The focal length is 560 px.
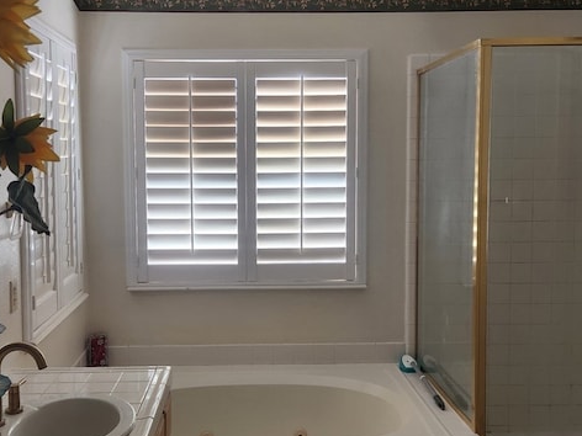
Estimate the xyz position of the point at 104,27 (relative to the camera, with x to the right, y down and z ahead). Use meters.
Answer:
(-0.94, -0.96, 2.75)

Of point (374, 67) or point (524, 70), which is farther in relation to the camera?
point (374, 67)

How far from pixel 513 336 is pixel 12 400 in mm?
2076

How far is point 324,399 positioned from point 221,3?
2.04 meters

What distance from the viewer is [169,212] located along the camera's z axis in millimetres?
2820

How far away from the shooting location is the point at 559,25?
289 cm

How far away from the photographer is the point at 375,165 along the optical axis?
2907 millimetres

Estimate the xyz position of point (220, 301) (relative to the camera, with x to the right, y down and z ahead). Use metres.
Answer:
(-0.37, 0.43, 2.92)

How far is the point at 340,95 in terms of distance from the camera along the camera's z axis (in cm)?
284

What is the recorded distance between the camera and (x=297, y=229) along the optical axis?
2871mm

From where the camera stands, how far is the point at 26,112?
6.39 feet

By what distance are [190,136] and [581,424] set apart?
7.28 feet

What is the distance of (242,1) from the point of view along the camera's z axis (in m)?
2.78

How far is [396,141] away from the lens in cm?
290

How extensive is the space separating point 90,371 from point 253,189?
4.30 feet

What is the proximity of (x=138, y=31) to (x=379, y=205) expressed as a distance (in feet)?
4.96

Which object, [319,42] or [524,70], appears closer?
[524,70]

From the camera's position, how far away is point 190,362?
2916 mm

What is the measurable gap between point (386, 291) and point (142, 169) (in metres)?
1.42

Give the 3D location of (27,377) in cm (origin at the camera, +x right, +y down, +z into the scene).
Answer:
(-82, 50, 172)
